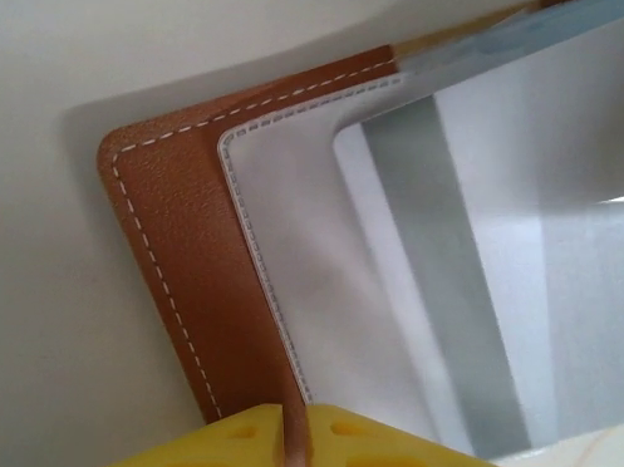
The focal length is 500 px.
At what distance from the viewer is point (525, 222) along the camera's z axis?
108 millimetres

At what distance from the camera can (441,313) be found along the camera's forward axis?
10.7 cm

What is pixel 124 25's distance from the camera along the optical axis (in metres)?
0.082

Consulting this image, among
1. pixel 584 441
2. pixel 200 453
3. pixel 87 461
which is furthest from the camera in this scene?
pixel 584 441

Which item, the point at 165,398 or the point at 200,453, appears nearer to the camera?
the point at 200,453

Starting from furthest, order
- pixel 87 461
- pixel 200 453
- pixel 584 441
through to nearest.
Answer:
pixel 584 441
pixel 87 461
pixel 200 453

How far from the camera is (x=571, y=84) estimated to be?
10.4 centimetres

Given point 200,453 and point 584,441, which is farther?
point 584,441

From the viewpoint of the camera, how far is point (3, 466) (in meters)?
0.084

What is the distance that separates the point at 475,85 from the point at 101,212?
77 millimetres

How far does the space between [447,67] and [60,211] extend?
82 mm

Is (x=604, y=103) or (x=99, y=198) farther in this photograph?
(x=604, y=103)

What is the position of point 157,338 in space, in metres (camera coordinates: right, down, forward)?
(-0.030, 0.020, 0.092)

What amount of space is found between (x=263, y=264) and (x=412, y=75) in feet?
0.161

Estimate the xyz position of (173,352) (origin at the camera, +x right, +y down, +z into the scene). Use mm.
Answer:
(-27, 23, 94)

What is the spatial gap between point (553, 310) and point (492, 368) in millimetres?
19

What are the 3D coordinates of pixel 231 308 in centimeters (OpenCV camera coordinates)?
(-1.5, 1.4, 9.3)

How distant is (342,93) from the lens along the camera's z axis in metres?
0.094

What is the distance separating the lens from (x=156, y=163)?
85mm

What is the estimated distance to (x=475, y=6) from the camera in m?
0.111

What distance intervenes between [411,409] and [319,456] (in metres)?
0.048

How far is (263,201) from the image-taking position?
0.091 metres
